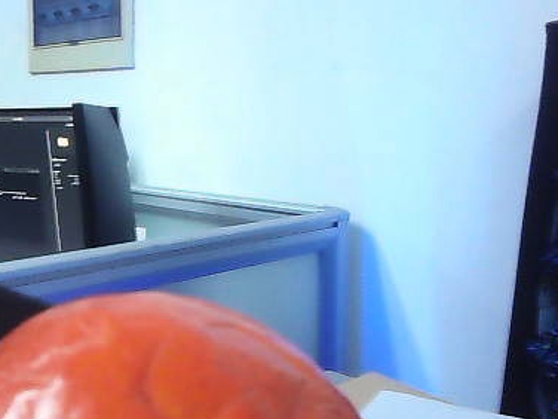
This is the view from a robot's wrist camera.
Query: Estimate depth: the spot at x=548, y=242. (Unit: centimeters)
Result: Close to 70.0 centimeters.
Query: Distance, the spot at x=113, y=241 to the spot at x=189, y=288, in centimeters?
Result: Around 12.4 centimeters, point to point.
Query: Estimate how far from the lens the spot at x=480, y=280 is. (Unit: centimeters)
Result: Around 86.6 centimeters.
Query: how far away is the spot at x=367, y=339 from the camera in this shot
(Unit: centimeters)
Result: Its depth is about 97.8 centimeters.
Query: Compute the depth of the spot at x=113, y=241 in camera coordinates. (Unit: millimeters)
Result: 786 millimeters or so.
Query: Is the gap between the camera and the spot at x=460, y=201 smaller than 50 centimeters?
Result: No.
